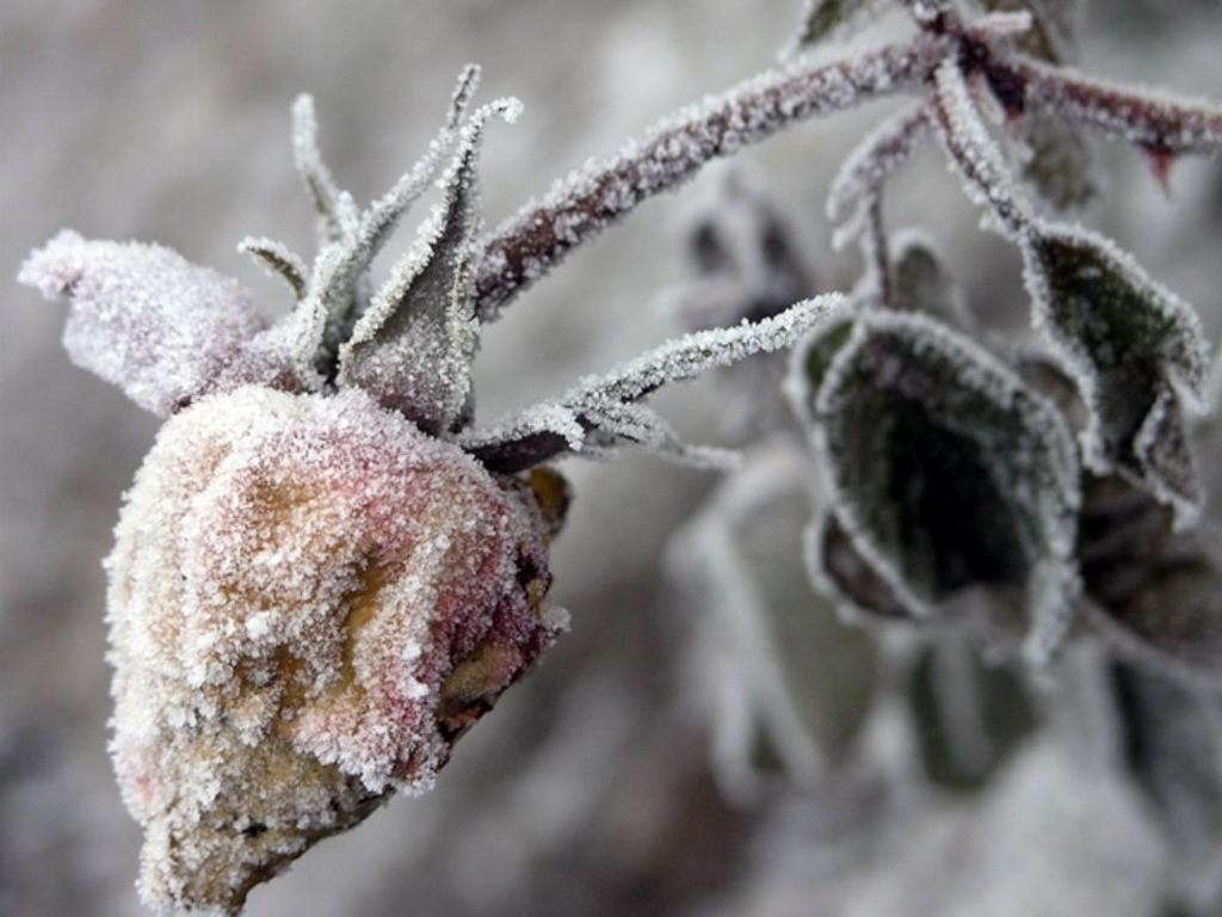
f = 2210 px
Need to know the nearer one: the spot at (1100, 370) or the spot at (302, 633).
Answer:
The spot at (302, 633)
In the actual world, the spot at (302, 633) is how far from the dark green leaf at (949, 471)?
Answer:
Roughly 65 millimeters
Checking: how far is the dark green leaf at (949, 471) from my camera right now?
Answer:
Roughly 172 millimeters
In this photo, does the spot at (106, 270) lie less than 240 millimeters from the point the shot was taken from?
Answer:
Yes
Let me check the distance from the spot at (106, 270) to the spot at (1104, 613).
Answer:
Roughly 86 millimeters
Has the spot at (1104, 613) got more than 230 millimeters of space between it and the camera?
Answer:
No
